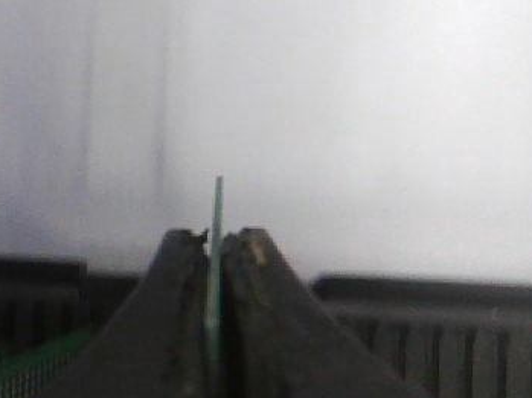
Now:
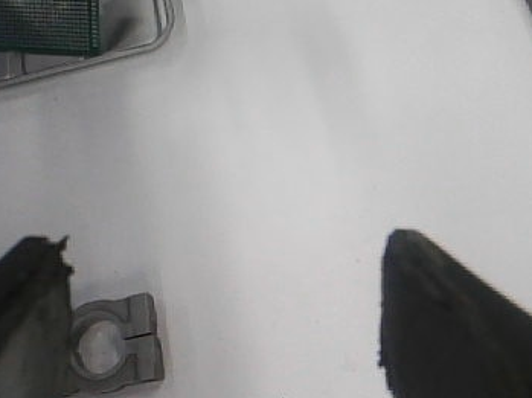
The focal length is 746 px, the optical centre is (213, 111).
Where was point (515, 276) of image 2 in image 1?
out of view
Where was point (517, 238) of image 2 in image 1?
out of view
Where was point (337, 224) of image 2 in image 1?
out of view
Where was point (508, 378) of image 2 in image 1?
on the gripper
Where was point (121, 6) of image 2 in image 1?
out of view
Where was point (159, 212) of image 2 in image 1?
out of view
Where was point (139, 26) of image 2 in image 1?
out of view
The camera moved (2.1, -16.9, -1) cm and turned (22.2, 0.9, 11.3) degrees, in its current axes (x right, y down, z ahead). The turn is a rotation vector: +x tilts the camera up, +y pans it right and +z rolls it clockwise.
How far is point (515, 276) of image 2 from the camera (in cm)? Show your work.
Match in image 1: out of view, so can't triangulate
Estimated depth ≈ 33.0 cm
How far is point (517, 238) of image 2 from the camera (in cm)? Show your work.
Match in image 1: out of view, so can't triangulate
Estimated depth ≈ 33.7 cm
